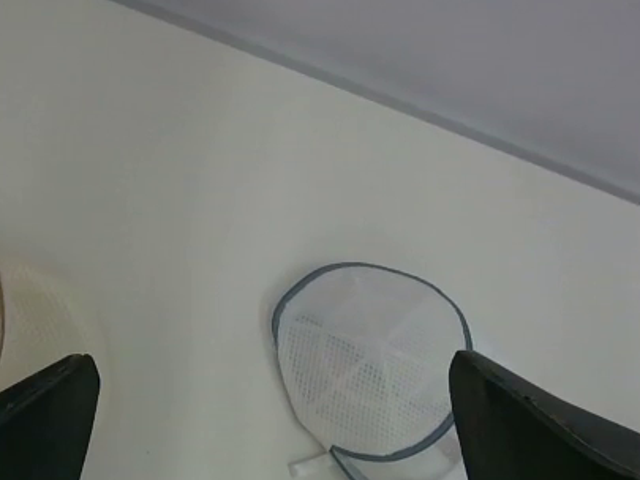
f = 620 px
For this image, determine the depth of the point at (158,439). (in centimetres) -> About 42.2 cm from the camera.
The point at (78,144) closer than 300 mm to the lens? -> no
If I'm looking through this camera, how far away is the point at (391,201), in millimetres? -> 617 mm.
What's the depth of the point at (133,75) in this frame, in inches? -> Depth: 21.8 in.
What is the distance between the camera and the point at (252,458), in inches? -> I'd estimate 17.5 in.
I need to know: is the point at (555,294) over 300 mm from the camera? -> yes
